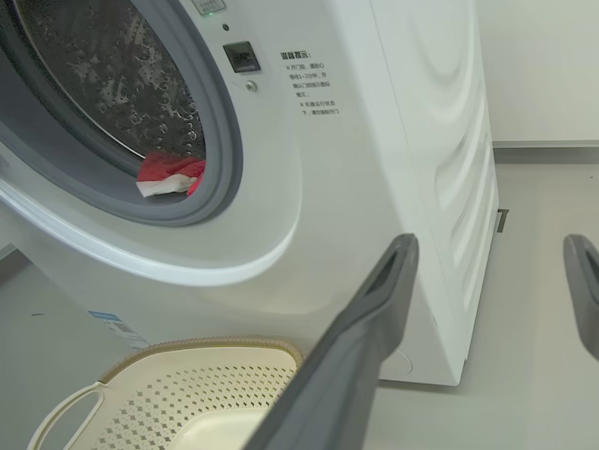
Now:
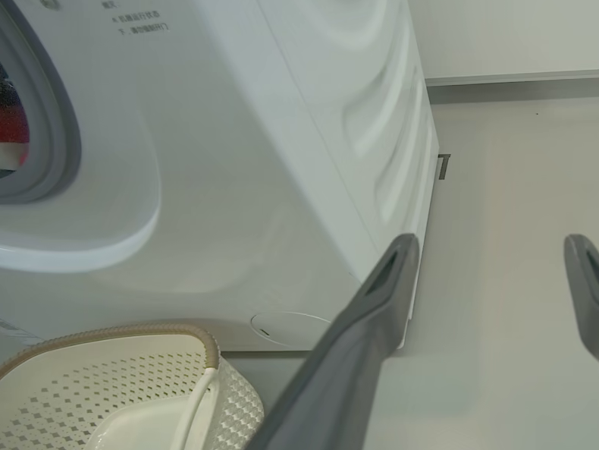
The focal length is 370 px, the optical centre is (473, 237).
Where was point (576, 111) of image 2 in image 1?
out of view
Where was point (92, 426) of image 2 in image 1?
[179, 425]
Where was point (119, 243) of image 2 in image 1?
[244, 265]
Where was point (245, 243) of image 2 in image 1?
[348, 274]
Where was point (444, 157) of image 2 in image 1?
[503, 212]
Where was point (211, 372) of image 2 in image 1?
hidden
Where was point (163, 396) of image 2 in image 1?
[242, 405]
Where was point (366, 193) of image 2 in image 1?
[444, 240]
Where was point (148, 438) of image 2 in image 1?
[224, 442]
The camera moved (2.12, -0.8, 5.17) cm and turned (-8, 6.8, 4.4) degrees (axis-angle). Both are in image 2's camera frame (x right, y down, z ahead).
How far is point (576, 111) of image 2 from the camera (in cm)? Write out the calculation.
Match in image 1: out of view, so can't triangulate
Estimated depth ≈ 83.0 cm
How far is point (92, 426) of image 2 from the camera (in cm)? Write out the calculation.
Match in image 1: (179, 425)
Lens distortion: too large to triangulate
Estimated depth ≈ 43.9 cm
